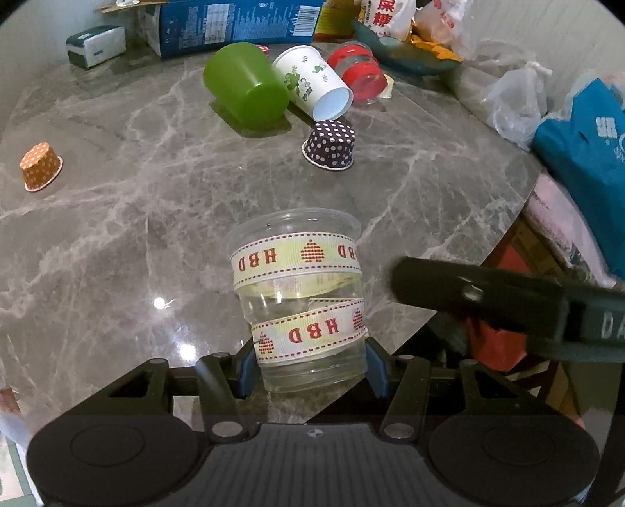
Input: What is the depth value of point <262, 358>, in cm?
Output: 12.1 centimeters
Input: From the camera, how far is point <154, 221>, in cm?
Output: 18.8 centimeters
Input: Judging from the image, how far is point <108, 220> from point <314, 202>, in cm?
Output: 16.5 centimeters
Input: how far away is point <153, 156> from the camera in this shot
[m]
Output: 0.217 meters
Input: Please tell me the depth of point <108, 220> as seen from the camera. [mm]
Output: 179 millimeters
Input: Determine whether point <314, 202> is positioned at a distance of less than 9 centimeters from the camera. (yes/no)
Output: No
